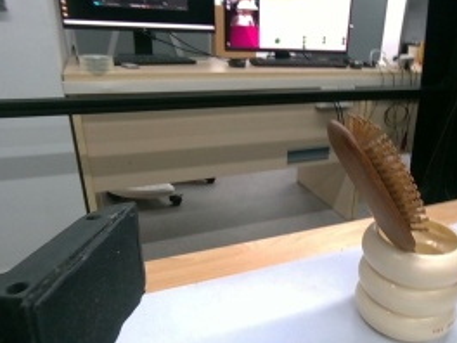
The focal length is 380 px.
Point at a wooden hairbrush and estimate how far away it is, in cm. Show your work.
Pixel: (364, 148)
Edges: (348, 120), (412, 229)
Size in pixels = sqrt((412 - 348)^2 + (229 - 120)^2) = 126 px
Actual size: about 10.6 cm
Distance = focal length * actual size / size in pixels = 380 * 10.6 / 126 = 32.0 cm
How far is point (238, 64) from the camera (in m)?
1.534
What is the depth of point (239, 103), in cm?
112.5
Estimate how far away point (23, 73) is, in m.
1.126
